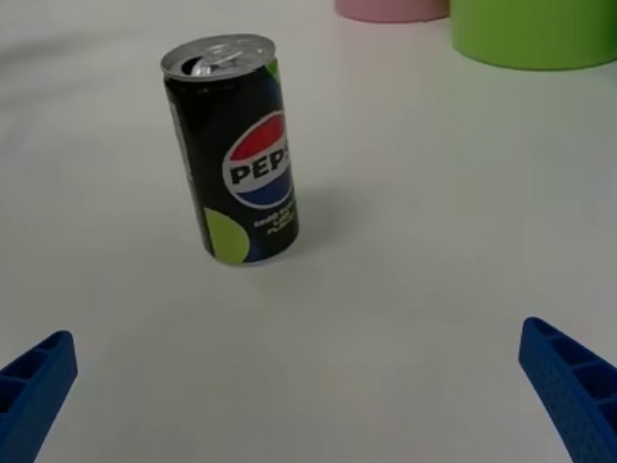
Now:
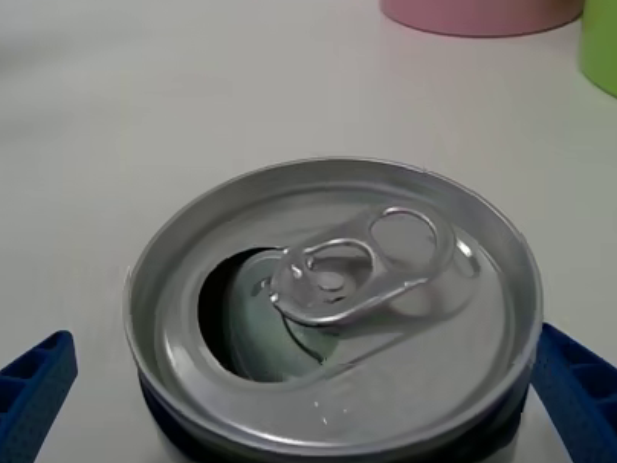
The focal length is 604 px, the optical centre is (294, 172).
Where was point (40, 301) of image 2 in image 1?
[107, 156]
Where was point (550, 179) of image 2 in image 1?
[401, 96]
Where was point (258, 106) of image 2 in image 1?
hidden
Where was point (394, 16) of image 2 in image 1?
[339, 11]
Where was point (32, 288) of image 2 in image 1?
[102, 151]
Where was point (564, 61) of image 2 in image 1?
[442, 36]
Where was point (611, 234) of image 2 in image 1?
[423, 118]
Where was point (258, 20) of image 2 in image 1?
[246, 17]
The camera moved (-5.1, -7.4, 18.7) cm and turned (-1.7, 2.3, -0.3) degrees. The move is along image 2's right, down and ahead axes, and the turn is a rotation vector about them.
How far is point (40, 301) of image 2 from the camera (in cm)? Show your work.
Match in image 1: (107, 156)
Lens distortion: small
Corrected for the turn = (107, 156) rotated by (1.7, -2.3, 0.3) degrees = (80, 137)
Disparity in y = 137 - 301 = -164 px
Pixels from centre = 137 - 172 = -35 px
Depth = (focal length * move down - pixels from centre * move ahead) / disparity = (604 * (-7.4) - (-35) * 18.7) / (-164) = (-4469.6 - (-654.5)) / (-164) = -3815.1 / (-164) = 23.3 cm
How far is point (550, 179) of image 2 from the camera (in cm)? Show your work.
Match in image 1: (401, 96)
Lens distortion: small
Corrected for the turn = (401, 96) rotated by (1.7, -2.3, 0.3) degrees = (377, 79)
Disparity in x = 377 - 550 = -173 px
Pixels from centre = 377 - 294 = 83 px
Depth = (focal length * move right - pixels from centre * move ahead) / disparity = (604 * (-5.1) - 83 * 18.7) / (-173) = (-3080.4 - 1552.1) / (-173) = -4632.5 / (-173) = 26.8 cm
